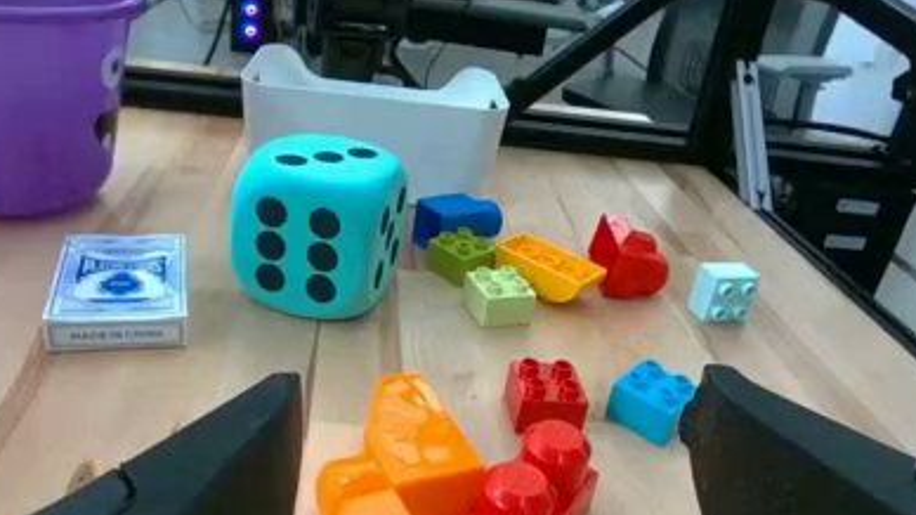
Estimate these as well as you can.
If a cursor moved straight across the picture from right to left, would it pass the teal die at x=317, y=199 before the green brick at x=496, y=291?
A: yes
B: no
B
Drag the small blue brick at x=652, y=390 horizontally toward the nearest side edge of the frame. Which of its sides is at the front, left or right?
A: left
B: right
B
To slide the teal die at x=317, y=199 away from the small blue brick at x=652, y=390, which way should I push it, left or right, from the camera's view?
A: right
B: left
B
